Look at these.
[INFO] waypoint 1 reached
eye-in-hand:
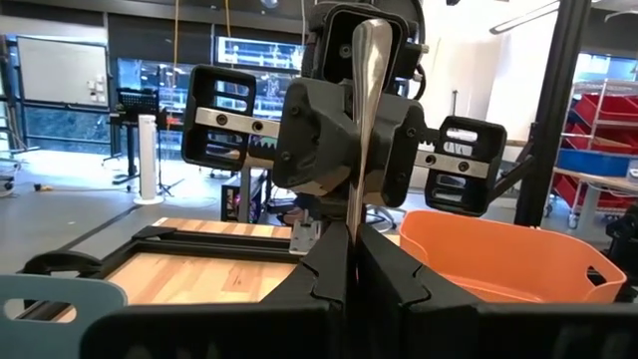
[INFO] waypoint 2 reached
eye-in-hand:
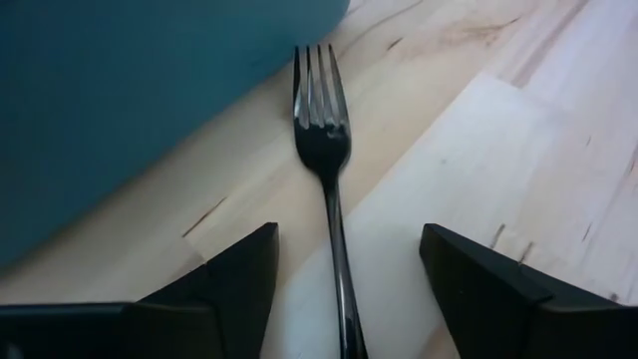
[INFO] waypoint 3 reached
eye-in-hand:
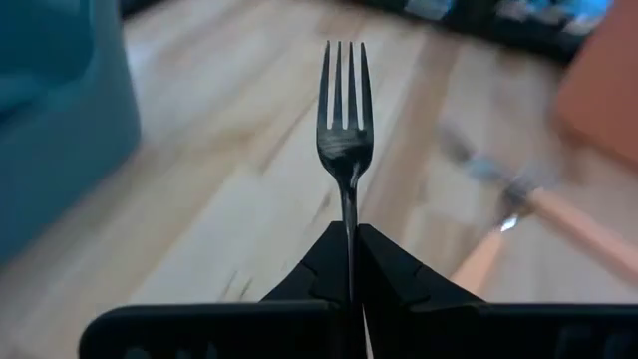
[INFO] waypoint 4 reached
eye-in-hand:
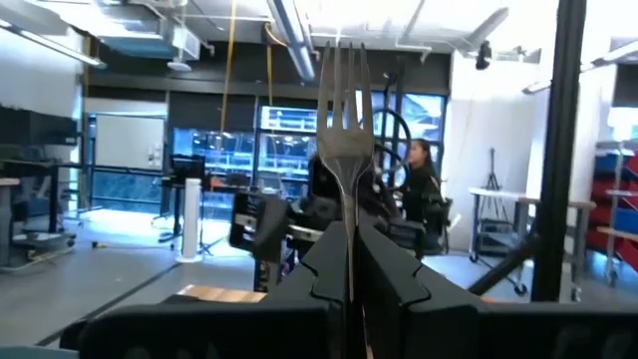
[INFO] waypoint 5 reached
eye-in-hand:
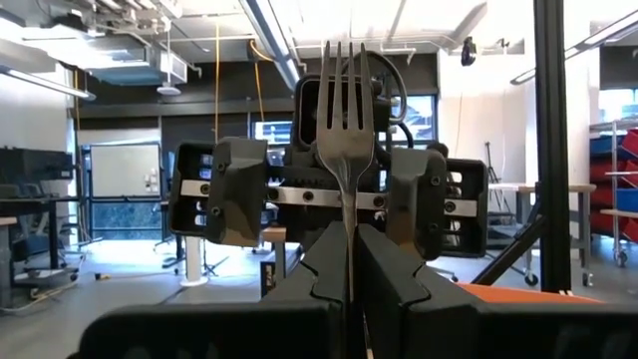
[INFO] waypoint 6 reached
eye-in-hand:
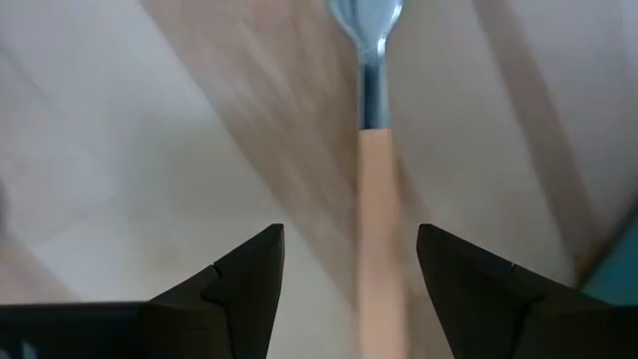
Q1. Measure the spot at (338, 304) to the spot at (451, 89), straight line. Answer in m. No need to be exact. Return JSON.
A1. {"estimate_m": 0.1}

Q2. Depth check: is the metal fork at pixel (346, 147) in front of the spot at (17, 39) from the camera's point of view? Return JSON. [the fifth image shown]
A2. {"estimate": true}

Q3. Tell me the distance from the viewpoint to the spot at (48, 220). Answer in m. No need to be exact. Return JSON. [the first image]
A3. {"estimate_m": 2.5}

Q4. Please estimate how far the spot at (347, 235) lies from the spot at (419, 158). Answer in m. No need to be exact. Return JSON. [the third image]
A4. {"estimate_m": 0.2}

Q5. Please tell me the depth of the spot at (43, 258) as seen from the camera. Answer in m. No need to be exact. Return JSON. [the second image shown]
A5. {"estimate_m": 0.1}

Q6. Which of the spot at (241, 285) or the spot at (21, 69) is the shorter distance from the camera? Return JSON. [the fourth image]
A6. {"estimate": "spot at (241, 285)"}

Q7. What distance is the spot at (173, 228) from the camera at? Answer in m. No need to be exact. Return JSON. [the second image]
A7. {"estimate_m": 0.1}

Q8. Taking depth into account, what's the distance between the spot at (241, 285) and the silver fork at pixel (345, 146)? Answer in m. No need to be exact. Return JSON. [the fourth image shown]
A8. {"estimate_m": 2.9}

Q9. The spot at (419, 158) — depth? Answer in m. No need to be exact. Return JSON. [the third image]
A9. {"estimate_m": 0.3}

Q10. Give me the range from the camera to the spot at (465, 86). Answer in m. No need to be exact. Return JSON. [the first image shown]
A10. {"estimate_m": 4.1}

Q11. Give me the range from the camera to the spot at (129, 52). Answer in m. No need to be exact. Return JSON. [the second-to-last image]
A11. {"estimate_m": 3.9}

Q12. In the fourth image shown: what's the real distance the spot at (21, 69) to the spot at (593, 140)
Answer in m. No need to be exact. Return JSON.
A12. {"estimate_m": 6.7}

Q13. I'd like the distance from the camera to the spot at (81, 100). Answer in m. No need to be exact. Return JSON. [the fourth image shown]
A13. {"estimate_m": 4.5}

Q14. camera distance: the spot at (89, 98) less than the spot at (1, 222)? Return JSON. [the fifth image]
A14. {"estimate": false}

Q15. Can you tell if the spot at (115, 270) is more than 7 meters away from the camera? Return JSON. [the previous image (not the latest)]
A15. {"estimate": false}

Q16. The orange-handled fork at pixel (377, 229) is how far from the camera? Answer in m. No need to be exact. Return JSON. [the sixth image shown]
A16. {"estimate_m": 0.1}

